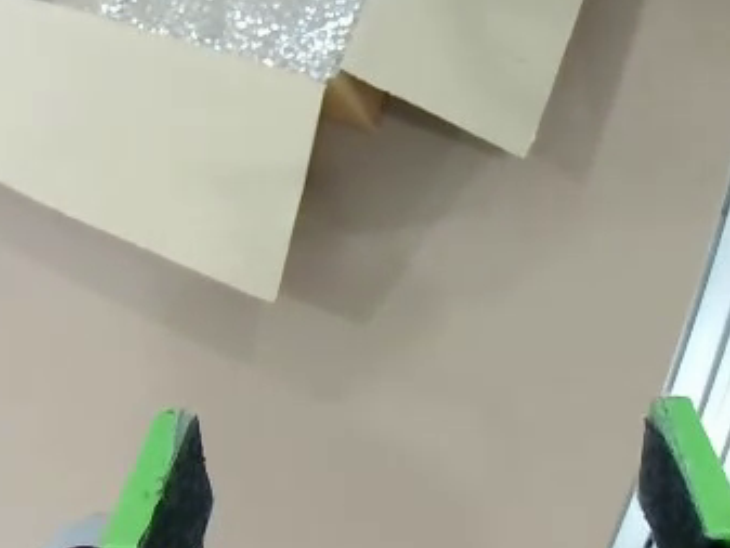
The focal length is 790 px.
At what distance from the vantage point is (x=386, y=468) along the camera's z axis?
0.48 metres

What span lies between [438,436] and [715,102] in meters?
0.27

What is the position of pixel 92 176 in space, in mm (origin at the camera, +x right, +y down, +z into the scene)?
(-172, -59, 471)

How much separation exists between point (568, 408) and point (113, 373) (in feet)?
1.00

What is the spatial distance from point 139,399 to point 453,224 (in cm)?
24.5

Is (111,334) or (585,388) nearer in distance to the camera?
(585,388)

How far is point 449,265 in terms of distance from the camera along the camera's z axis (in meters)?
0.48

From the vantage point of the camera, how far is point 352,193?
499 millimetres

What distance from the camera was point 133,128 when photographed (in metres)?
0.45

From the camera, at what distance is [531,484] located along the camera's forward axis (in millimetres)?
458

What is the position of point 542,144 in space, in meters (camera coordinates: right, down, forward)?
(0.110, -0.080, 0.472)

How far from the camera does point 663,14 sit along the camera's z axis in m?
0.46

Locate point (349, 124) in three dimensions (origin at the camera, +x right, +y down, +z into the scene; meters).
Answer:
(-0.010, -0.097, 0.502)

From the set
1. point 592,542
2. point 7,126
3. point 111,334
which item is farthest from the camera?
point 111,334

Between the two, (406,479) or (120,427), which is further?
(120,427)

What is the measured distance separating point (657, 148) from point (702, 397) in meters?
0.22

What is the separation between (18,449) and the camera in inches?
21.46

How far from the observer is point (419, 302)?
1.587 feet

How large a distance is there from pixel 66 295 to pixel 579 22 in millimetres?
403

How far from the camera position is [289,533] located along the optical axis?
0.49 metres

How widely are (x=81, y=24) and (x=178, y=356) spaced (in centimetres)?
22.6

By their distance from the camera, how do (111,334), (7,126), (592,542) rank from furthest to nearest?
(111,334) → (7,126) → (592,542)

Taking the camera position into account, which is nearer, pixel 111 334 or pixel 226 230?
pixel 226 230
